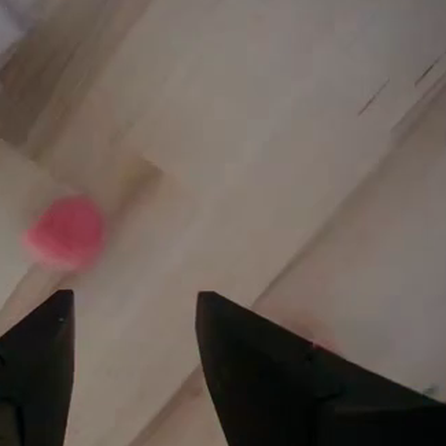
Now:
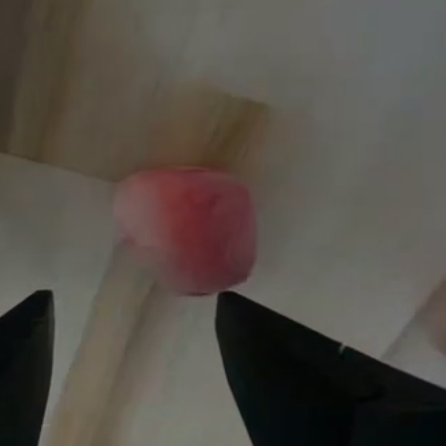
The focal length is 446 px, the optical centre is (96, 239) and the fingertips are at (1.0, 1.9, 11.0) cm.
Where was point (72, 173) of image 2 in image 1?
[46, 174]
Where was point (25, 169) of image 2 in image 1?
[24, 162]
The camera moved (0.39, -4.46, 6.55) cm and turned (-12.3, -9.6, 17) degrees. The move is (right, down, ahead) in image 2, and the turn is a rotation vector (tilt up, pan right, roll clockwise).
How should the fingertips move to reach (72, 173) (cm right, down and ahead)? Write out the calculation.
Same point in image 1: (46, 174)
Lens distortion: small
Without the rotation = (46, 174) rotated by (12.3, 9.6, -17) degrees = (87, 81)
Disparity in y = 81 − 173 = -92 px
Pixels from centre = 81 − 239 = -158 px
Depth = (focal length × move down − pixels from centre × move ahead) ÷ disparity = (446 × (-4.46) − (-158) × 6.55) ÷ (-92) = (-1989.16 − (-1034.9)) ÷ (-92) = -954.26 ÷ (-92) = 10.4 cm
Right of the camera = (x − centre x) × depth ÷ focal length = (72 − 96) × 10.4 ÷ 446 = -0.6 cm
Down from the camera = (y − centre y) × depth ÷ focal length = (173 − 239) × 10.4 ÷ 446 = -1.5 cm
Offset = (right, down, depth) − fingertips = (-0.6, -1.5, 10.4) − (1.0, 1.9, 11.0) = (-1.6, -3.4, -0.6) cm
Between the fingers? no
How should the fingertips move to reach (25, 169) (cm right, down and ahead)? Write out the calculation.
Same point in image 1: (24, 162)
Lens distortion: small
Without the rotation = (24, 162) rotated by (12.3, 9.6, -17) degrees = (62, 76)
Disparity in y = 76 − 169 = -93 px
Pixels from centre = 76 − 239 = -163 px
Depth = (focal length × move down − pixels from centre × move ahead) ÷ disparity = (446 × (-4.46) − (-163) × 6.55) ÷ (-93) = (-1989.16 − (-1067.65)) ÷ (-93) = -921.51 ÷ (-93) = 9.9 cm
Right of the camera = (x − centre x) × depth ÷ focal length = (25 − 96) × 9.9 ÷ 446 = -1.6 cm
Down from the camera = (y − centre y) × depth ÷ focal length = (169 − 239) × 9.9 ÷ 446 = -1.6 cm
Offset = (right, down, depth) − fingertips = (-1.6, -1.6, 9.9) − (1.0, 1.9, 11.0) = (-2.6, -3.5, -1.1) cm
Between the fingers? no
